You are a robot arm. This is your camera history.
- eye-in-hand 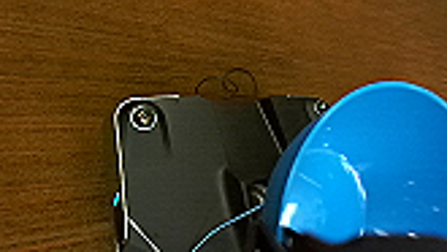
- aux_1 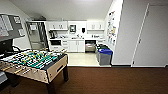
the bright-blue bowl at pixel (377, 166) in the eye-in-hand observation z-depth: 185 mm
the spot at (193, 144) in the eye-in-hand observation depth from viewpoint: 546 mm
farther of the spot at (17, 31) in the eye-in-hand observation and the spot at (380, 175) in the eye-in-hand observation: the spot at (17, 31) in the eye-in-hand observation
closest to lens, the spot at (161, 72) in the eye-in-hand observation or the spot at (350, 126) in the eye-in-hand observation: the spot at (350, 126) in the eye-in-hand observation
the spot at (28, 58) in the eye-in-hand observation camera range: 742 mm
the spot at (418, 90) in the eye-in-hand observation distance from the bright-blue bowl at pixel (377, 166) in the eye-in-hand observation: 62 mm
